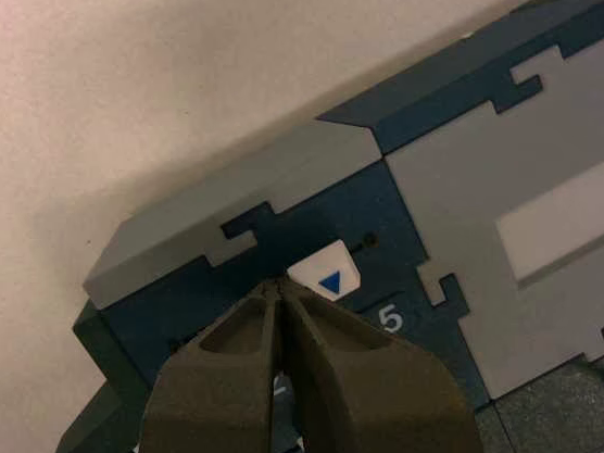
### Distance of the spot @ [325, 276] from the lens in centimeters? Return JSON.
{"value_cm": 14.1}

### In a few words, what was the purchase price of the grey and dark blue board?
The photo cannot show that.

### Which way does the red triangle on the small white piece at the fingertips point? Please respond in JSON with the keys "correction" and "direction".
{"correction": "The triangle is blue, not red.", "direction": "down in the image"}

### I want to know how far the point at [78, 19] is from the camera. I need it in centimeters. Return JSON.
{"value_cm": 19.1}

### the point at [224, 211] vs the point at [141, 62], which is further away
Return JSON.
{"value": "point at [141, 62]"}

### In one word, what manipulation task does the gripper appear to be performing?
Sliding

